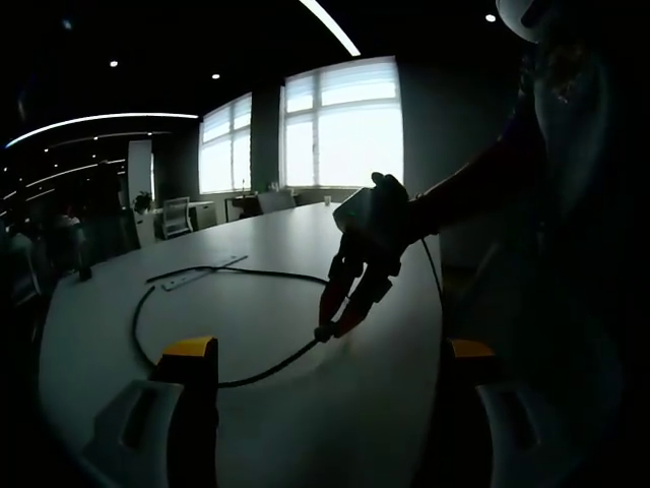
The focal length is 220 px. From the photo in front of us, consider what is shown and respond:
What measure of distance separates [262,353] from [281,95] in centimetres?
354.6

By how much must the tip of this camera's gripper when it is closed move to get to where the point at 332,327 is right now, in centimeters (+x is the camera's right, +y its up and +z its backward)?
(0.1, -4.5, -14.5)

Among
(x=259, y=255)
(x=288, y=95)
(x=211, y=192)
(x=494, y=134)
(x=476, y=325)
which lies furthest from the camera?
(x=211, y=192)

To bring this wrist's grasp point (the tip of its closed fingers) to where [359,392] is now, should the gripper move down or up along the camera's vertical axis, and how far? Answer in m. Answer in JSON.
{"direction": "down", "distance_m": 0.113}

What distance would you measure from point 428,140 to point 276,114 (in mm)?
2254

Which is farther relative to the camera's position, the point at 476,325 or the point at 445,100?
the point at 445,100

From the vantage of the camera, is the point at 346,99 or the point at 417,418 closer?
the point at 417,418

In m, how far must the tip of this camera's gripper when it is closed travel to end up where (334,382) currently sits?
0.153

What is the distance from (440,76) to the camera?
1.601 meters

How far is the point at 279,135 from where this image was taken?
9.488 feet

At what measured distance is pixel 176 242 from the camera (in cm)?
85.2

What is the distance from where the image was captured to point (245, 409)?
17.7 cm

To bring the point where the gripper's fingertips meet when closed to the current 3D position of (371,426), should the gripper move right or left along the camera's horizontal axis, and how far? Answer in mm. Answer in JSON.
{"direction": "right", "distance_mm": 40}

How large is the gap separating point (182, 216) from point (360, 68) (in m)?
3.412

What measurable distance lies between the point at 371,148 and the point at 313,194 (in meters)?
1.009

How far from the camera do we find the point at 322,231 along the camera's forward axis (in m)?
0.996

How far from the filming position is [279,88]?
8.685 ft

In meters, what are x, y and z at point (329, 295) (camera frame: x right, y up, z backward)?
(0.001, -0.064, -0.279)

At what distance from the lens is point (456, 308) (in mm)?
310

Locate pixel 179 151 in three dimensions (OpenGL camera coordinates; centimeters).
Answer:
(-399.0, 252.9, -431.7)

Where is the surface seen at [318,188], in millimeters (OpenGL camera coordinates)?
(-140, 788, -2845)

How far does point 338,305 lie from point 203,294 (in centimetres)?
33.2

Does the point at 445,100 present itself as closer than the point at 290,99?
Yes

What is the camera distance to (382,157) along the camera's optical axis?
236.1 centimetres

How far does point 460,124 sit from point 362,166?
1.319m

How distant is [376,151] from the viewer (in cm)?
237.9

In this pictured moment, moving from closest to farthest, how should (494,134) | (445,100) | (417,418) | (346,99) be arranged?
(417,418)
(494,134)
(445,100)
(346,99)
